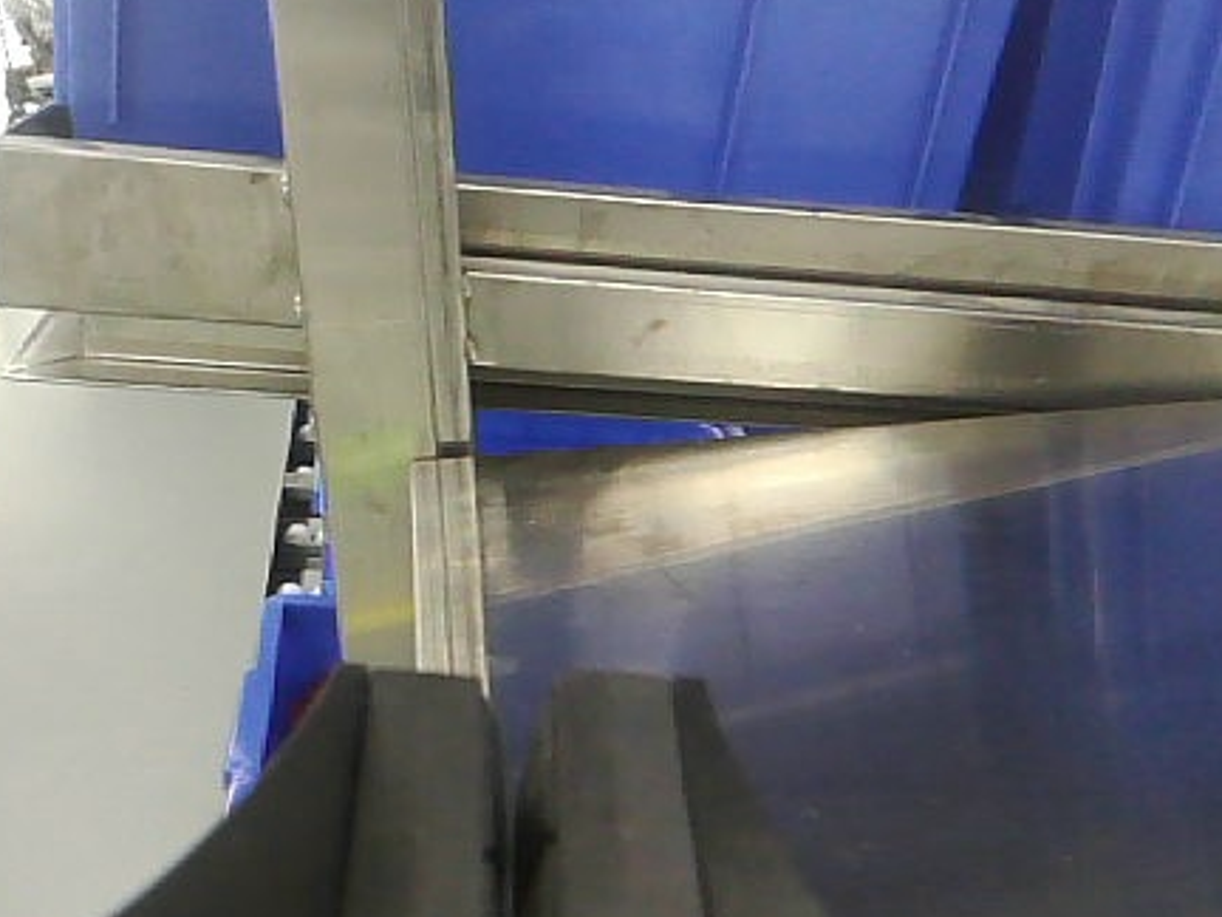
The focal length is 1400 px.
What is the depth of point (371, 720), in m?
0.106
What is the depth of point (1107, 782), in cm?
33.1
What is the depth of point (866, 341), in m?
0.571
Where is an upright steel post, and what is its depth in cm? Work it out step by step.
Position in the image: (369, 267)
Opposite edges: (297, 257), (455, 246)
Apparent size = √((455 − 297)² + (257 − 246)²) = 158 px
Actual size ≈ 5.9 cm
Distance = focal length × actual size ÷ apparent size = 1400 × 5.9 ÷ 158 = 52.3 cm
